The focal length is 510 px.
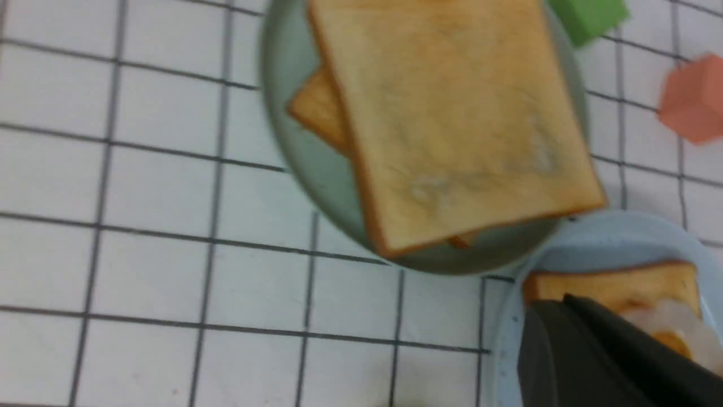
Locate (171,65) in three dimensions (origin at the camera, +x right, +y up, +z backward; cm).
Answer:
(-9.3, 6.9, -24.6)

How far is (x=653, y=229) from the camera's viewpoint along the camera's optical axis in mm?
311

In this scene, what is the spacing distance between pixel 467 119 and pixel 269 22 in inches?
4.13

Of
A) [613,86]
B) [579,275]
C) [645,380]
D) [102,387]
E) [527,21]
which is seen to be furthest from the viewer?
[613,86]

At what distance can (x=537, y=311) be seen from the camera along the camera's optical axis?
0.355ft

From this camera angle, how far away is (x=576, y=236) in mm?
301

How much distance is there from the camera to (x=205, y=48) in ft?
0.83

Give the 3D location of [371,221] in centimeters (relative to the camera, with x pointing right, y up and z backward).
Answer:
(0.3, -0.5, -23.1)

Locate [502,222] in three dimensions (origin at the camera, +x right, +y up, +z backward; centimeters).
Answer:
(6.3, -0.6, -23.1)

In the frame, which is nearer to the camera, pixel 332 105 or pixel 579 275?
pixel 332 105

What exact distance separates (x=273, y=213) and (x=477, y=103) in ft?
0.37

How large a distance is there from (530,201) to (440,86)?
0.07 metres

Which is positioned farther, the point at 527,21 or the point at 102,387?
the point at 527,21

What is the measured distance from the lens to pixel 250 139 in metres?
0.25

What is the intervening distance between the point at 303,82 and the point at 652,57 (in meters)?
0.24

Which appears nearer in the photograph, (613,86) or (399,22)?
(399,22)

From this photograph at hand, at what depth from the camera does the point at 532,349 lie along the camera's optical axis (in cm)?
10.8

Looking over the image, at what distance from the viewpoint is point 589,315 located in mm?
106

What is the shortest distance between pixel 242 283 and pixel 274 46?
0.12 m

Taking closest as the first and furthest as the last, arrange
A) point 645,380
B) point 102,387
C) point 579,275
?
point 645,380 → point 102,387 → point 579,275

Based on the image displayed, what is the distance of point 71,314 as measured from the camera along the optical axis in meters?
0.22

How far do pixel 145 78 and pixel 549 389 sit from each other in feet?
0.73

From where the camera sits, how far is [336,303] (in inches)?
10.09
